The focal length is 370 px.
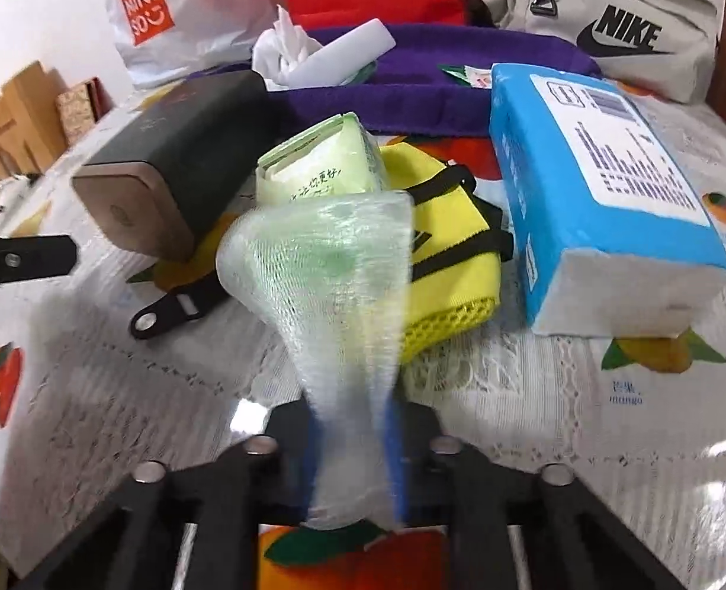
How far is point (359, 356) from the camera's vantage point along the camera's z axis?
10.4 cm

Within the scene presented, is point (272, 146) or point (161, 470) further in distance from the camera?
point (272, 146)

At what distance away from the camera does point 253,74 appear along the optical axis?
0.199m

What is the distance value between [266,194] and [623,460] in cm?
18.5

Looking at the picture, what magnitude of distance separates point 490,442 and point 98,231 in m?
0.277

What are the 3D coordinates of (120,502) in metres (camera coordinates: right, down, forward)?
(-0.048, 0.042, 0.053)

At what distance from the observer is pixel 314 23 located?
376 millimetres

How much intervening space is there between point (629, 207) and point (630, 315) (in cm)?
4.4

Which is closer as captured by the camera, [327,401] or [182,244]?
[327,401]

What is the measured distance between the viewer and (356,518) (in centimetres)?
10.5

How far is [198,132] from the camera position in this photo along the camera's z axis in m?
0.165

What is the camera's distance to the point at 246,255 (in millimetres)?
110

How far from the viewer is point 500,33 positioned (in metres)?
0.308

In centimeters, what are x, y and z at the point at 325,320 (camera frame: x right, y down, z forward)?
(-1.1, 0.7, 10.5)

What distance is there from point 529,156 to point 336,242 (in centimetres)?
8.9

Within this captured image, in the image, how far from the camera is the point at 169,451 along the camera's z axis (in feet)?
0.404

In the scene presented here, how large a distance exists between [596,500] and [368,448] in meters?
0.066

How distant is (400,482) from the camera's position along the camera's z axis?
2.81 inches

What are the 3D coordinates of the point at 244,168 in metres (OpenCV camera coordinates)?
(-0.075, -0.079, 0.211)

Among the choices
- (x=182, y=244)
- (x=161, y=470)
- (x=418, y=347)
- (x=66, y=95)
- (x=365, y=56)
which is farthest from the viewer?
(x=66, y=95)

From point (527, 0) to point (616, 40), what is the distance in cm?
11.6

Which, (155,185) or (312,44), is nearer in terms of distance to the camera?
(155,185)

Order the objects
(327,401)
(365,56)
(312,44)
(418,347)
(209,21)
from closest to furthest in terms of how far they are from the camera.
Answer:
(327,401) → (418,347) → (365,56) → (312,44) → (209,21)
